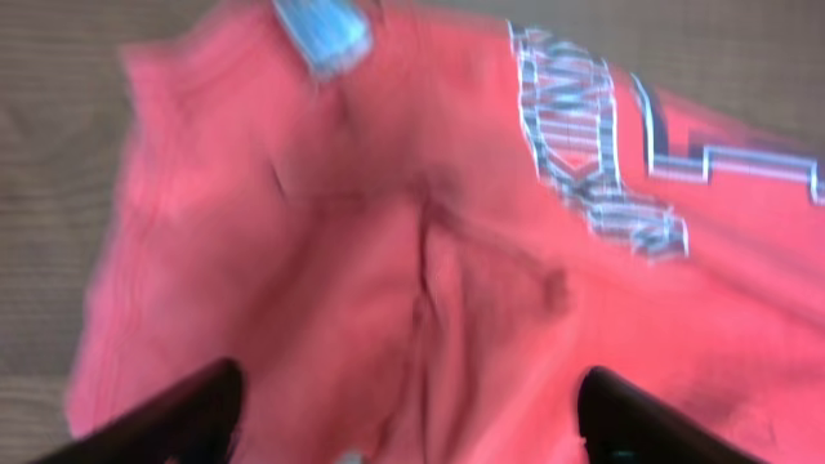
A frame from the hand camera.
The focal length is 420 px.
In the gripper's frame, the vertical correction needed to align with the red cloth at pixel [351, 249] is 0.022 m down.
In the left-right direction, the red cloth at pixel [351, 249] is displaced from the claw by 0.029 m to the left.
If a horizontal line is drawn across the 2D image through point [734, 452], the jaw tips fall above it.
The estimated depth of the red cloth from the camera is 0.198 m.
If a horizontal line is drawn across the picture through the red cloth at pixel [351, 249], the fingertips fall below it.
